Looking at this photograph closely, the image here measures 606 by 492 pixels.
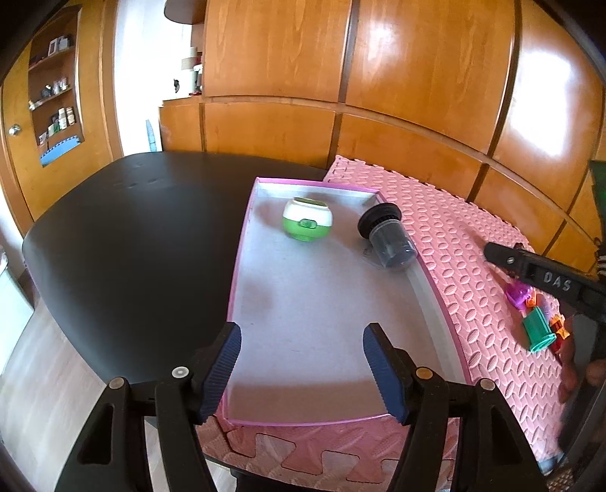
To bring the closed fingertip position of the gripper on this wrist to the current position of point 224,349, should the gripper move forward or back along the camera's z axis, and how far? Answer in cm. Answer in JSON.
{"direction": "back", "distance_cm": 4.1}

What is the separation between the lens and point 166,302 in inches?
8.60

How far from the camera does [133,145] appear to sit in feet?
4.00

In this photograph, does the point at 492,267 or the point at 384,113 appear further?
the point at 384,113

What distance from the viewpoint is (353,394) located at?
155 mm

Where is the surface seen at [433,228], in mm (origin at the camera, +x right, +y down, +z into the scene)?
(224, -61, 347)

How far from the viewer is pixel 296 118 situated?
48.5 centimetres

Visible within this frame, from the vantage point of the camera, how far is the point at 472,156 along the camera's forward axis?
40.3 cm

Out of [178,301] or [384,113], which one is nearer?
[178,301]

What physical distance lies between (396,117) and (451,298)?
0.41 meters

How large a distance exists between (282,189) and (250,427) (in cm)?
29.4

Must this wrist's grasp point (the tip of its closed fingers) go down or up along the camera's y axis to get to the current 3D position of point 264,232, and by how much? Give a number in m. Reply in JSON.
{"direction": "up", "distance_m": 0.073}

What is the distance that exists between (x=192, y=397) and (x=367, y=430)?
137 mm

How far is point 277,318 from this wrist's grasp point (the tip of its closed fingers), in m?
0.07

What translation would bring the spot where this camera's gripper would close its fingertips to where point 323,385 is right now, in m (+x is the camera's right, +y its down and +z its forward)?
(0.017, 0.057, 0.028)

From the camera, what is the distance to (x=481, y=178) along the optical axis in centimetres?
42.7

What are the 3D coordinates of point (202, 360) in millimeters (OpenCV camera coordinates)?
(-38, 37, 79)

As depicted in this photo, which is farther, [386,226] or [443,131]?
[443,131]

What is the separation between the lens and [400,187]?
43.9 centimetres

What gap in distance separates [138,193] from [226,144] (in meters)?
0.29

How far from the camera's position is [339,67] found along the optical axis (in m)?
0.37

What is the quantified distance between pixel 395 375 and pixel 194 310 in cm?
19.9

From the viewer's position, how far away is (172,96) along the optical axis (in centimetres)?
56.2

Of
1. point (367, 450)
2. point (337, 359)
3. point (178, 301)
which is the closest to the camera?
point (367, 450)

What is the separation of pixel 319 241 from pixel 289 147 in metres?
0.39

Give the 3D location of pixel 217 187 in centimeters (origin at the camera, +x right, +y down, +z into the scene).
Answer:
(-16.3, -15.0, 41.6)

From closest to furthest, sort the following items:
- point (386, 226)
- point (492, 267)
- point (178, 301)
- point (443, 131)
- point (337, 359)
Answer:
1. point (337, 359)
2. point (178, 301)
3. point (386, 226)
4. point (492, 267)
5. point (443, 131)
